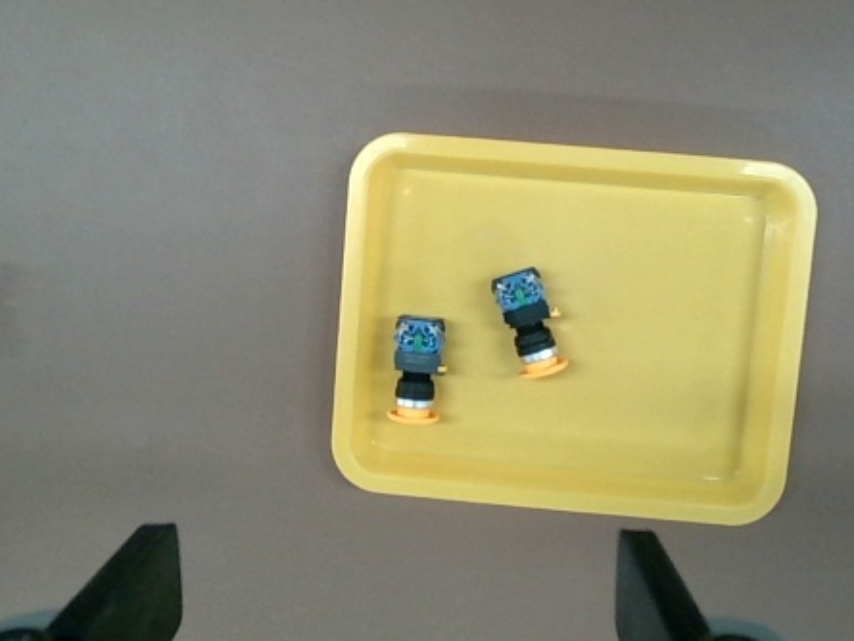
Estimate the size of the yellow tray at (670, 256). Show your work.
Real size ≈ 33.3 cm
Edge pixels: (340, 310), (799, 347)
Size in the image = √((799 − 340)² + (347 − 310)²) = 460 px
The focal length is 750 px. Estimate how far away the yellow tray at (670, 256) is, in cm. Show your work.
Distance = focal length × real size ÷ size in the image = 750 × 33.3 ÷ 460 = 54.3 cm
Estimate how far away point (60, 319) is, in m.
0.58
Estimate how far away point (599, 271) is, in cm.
56.0
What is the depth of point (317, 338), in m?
0.58
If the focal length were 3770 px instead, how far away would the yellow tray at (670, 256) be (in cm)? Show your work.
Distance = focal length × real size ÷ size in the image = 3770 × 33.3 ÷ 460 = 272.9 cm
